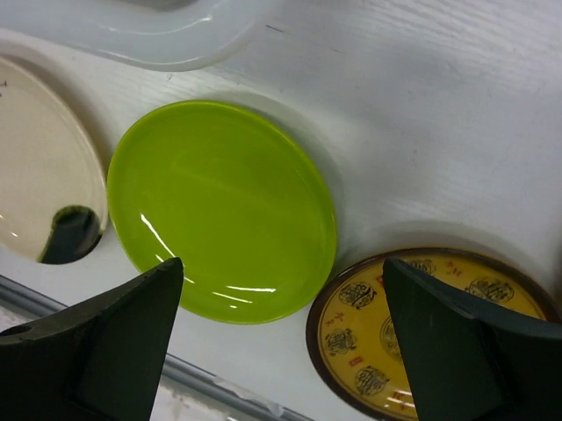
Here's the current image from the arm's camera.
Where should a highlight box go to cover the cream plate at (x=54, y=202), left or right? Left
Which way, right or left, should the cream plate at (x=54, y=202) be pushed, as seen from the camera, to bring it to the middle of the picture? Right
